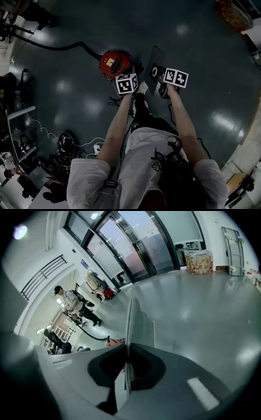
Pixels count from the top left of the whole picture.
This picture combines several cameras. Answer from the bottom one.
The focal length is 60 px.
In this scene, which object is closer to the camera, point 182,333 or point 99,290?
point 182,333

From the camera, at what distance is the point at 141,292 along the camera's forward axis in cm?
152.1

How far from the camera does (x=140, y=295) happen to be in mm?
1496

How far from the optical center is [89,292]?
9.994 feet

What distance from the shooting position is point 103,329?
4.844ft

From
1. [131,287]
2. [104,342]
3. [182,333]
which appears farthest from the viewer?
[131,287]

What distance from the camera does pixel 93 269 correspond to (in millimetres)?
1977

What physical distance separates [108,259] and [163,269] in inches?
77.35

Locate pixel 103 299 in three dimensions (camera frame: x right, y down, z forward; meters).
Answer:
(-1.483, -0.792, 3.346)

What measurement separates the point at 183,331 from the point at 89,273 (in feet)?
10.30

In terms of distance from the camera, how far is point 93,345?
1.31m

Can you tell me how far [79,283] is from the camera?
10.545 ft

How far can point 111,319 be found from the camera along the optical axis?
1.57m

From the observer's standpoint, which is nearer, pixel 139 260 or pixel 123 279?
pixel 139 260

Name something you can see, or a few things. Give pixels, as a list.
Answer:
- cardboard box (198, 262)

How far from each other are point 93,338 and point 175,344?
1791 mm

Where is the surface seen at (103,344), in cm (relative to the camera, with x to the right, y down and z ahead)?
(-54.4, 65.0, 114.2)

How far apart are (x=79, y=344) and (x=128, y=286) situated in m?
3.11
